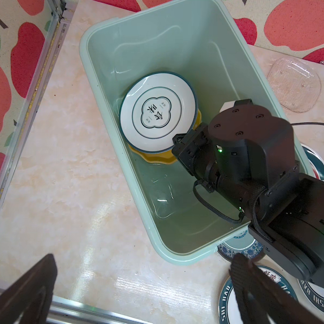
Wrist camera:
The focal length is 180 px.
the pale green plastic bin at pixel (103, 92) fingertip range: 23 cm
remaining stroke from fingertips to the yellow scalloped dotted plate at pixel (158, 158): 32 cm
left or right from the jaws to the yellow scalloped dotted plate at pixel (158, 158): right
